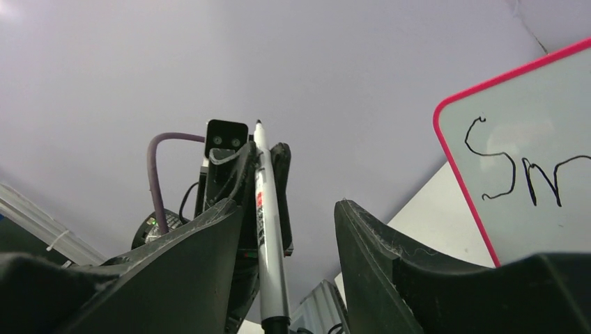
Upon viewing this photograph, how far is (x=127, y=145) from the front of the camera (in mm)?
652

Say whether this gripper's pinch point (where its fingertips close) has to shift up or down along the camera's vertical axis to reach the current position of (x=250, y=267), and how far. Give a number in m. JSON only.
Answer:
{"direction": "down", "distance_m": 0.066}

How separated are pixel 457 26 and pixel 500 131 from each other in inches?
21.52

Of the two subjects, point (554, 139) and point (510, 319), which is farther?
point (554, 139)

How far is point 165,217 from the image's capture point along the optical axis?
294mm

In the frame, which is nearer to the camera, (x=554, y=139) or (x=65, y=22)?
(x=554, y=139)

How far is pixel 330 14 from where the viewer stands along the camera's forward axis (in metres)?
0.633

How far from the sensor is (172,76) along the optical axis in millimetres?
631

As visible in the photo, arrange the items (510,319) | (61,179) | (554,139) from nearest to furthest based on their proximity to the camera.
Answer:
(510,319) < (554,139) < (61,179)

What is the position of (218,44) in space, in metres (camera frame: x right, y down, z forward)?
(-0.155, -0.253, 0.626)

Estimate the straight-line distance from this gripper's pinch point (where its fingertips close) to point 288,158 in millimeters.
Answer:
28

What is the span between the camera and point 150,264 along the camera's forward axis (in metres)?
0.067

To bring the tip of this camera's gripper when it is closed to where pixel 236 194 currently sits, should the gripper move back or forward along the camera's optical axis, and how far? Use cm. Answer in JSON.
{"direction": "forward", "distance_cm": 2.5}

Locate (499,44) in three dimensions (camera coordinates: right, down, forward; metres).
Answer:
(0.467, -0.278, 0.677)

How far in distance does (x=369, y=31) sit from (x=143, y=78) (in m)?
0.488

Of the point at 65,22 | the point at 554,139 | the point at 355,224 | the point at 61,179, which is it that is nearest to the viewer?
the point at 355,224

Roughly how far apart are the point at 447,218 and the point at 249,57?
513 millimetres

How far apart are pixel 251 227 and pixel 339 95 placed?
0.528 meters

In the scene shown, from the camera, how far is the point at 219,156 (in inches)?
10.40

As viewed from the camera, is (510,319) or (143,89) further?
(143,89)

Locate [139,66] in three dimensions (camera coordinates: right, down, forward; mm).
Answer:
(-319, -207, 621)

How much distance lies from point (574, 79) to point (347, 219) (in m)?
0.187

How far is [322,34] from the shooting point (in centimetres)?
64.0

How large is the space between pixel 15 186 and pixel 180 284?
0.819 metres

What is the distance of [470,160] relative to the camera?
26.9 cm

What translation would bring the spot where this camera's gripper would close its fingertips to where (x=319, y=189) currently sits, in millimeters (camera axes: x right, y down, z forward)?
(65, 36, 563)

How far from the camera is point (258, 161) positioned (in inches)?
6.58
